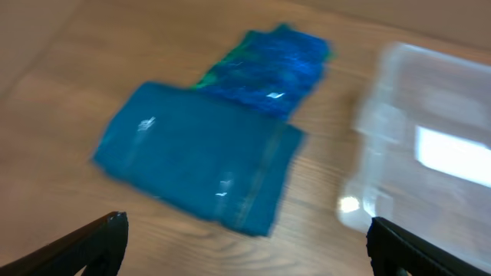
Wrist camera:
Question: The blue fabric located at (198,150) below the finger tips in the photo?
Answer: no

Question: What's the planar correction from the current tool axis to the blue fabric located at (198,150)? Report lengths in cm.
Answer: left: 7.3; down: 10.7

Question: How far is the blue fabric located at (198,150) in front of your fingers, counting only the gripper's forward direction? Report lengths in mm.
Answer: 255

